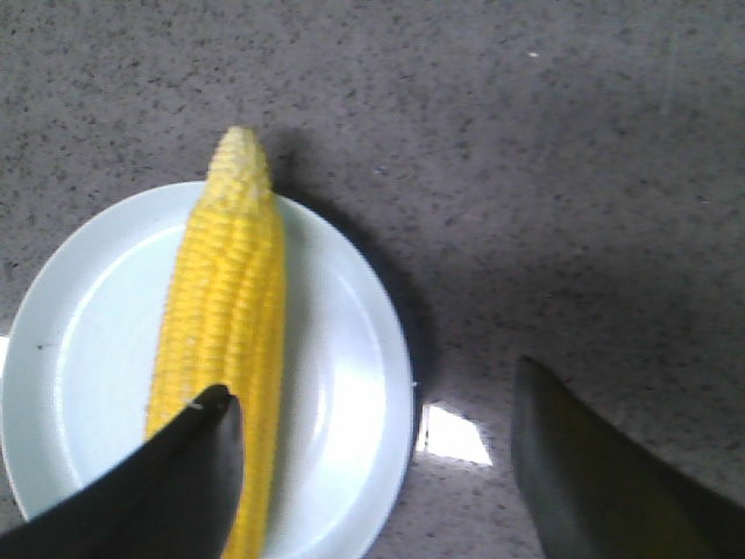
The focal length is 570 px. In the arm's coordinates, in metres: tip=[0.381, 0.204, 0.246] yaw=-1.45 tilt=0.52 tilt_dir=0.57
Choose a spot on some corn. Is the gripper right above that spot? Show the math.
Corn: pixel (224, 320)
Where the gripper would land: (453, 372)
Gap right in the image ≈ -0.073 m
Gap up in the image ≈ 0.022 m
Image right, in the arm's axes = (cos(yaw), sin(yaw)) = (cos(-1.45), sin(-1.45)) = (0.121, -0.993)
Image up, in the arm's axes = (-sin(yaw), cos(yaw)) = (0.993, 0.121)
Move = gap right × image right + gap up × image up = -0.073 × (0.121, -0.993) + 0.022 × (0.993, 0.121) = (0.013, 0.075) m
Goal = tip + move = (0.381, 0.204) + (0.013, 0.075) = (0.394, 0.279) m
Length of the move = √(0.013² + 0.075²) = 0.076 m
Lined up (within 0.02 m)? 0.076 ≥ 0.02, so no
